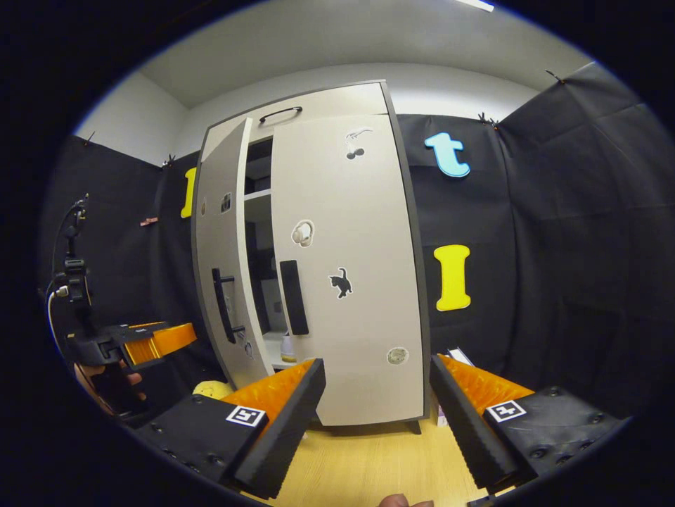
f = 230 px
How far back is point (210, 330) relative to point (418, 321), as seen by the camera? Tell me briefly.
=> The gap is 10.3 centimeters.
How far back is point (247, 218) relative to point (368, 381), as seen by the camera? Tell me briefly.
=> The gap is 32.2 centimeters.
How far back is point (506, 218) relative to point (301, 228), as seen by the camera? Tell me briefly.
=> The gap is 42.8 centimeters.
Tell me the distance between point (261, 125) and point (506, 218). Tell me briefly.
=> That's roughly 108.6 centimeters.
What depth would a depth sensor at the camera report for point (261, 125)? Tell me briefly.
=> Approximately 46.7 centimeters.
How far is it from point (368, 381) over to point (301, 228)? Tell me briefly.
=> ~37.1 centimeters
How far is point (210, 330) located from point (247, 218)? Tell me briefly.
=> That's roughly 41.9 centimeters.
